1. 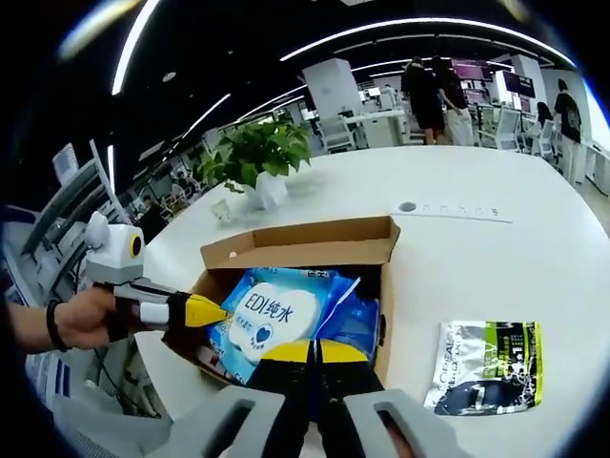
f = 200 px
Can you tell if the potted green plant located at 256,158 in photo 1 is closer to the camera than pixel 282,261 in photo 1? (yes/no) No.
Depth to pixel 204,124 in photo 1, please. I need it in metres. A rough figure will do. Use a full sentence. The distance between the lens and pixel 204,124 in photo 1 is 4.54 metres.
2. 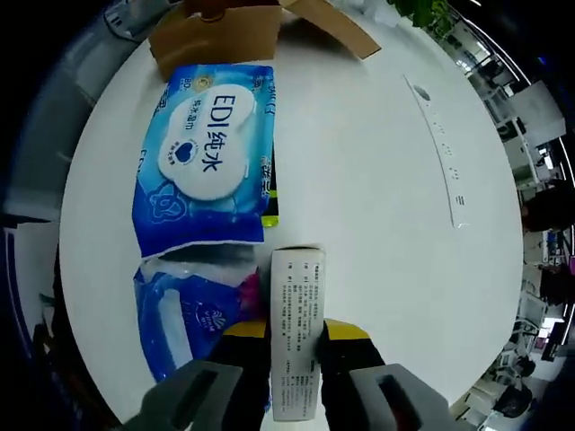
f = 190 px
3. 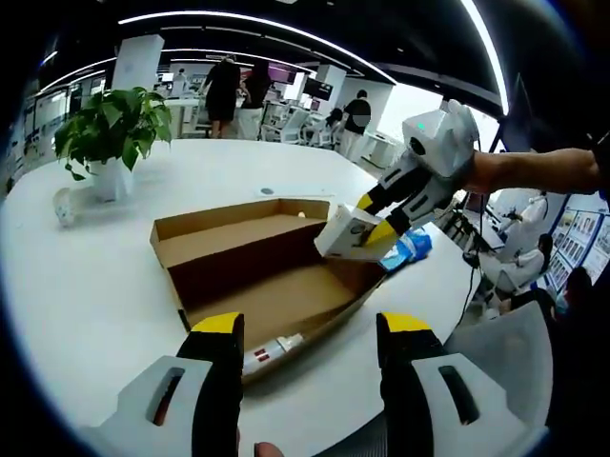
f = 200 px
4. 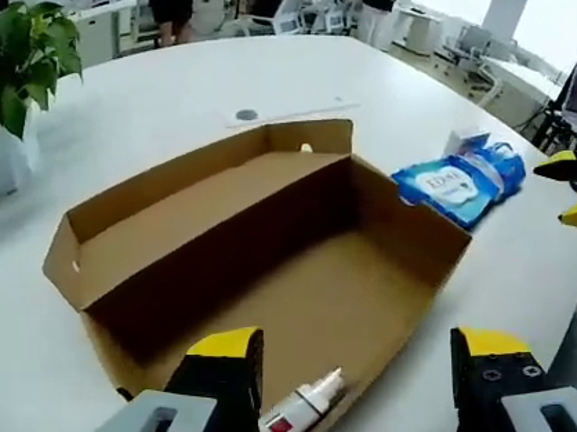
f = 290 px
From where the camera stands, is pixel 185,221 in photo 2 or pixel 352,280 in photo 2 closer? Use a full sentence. Between pixel 352,280 in photo 2 and pixel 185,221 in photo 2, the nearer to the camera turns out to be pixel 185,221 in photo 2.
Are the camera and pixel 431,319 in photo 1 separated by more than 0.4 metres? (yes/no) No.
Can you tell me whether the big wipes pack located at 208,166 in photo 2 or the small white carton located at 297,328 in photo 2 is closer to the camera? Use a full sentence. From the camera's viewpoint, the closer of the big wipes pack located at 208,166 in photo 2 and the small white carton located at 297,328 in photo 2 is the small white carton.
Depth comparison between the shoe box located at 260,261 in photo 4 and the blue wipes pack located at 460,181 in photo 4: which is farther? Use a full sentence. Of the shoe box located at 260,261 in photo 4 and the blue wipes pack located at 460,181 in photo 4, the one sitting further away is the blue wipes pack.
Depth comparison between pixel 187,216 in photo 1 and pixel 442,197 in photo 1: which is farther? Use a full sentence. Of the pair pixel 187,216 in photo 1 and pixel 442,197 in photo 1, the one farther out is pixel 187,216 in photo 1.
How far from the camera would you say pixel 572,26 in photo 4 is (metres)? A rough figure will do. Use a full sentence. The distance from the camera to pixel 572,26 in photo 4 is 1.99 metres.
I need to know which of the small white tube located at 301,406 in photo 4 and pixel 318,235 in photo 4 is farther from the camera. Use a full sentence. Out of the small white tube located at 301,406 in photo 4 and pixel 318,235 in photo 4, the one further from the camera is pixel 318,235 in photo 4.
